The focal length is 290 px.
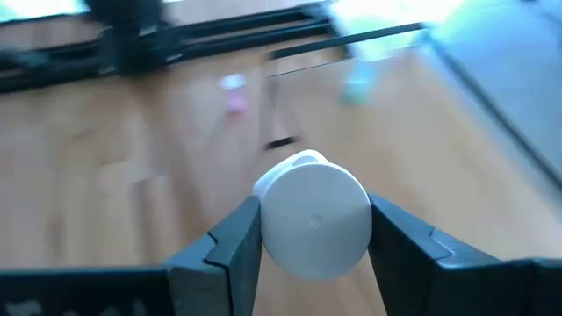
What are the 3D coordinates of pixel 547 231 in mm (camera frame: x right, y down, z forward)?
(229, 63, 247)

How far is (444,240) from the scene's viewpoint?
0.069 m

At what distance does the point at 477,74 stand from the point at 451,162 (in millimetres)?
1757

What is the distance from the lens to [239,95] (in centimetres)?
47.9

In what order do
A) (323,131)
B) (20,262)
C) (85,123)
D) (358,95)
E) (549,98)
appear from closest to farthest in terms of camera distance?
(323,131)
(358,95)
(20,262)
(85,123)
(549,98)

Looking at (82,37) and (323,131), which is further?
(82,37)

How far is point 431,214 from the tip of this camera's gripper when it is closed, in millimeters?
179

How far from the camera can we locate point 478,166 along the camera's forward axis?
0.271m

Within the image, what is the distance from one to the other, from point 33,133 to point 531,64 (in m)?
2.367

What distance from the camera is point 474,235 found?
0.238 meters

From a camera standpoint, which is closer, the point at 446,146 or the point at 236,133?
the point at 446,146

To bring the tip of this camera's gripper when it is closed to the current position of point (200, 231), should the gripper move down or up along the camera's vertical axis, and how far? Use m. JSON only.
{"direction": "down", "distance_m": 0.074}

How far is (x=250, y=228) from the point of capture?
0.080 metres

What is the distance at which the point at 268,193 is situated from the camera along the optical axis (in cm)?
9.6

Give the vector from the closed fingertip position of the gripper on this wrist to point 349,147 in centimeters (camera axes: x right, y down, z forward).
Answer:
(4.9, -3.0, 15.9)

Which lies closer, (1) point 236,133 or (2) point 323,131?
(2) point 323,131

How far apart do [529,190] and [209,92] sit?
17.31 inches

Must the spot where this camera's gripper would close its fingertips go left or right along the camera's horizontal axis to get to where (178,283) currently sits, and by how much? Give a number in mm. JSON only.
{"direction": "left", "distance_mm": 25}

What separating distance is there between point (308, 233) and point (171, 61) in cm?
49.1

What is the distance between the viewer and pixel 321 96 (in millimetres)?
293

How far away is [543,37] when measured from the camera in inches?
73.94

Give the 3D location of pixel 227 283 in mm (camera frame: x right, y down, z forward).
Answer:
(-12, 27, 61)

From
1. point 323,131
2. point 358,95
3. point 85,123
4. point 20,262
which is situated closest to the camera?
point 323,131

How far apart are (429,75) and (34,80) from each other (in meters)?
0.579

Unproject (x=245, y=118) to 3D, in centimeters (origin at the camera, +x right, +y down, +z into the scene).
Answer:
(-6.5, -6.7, 45.7)

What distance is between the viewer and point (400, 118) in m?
0.289

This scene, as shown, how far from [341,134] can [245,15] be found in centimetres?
40.9
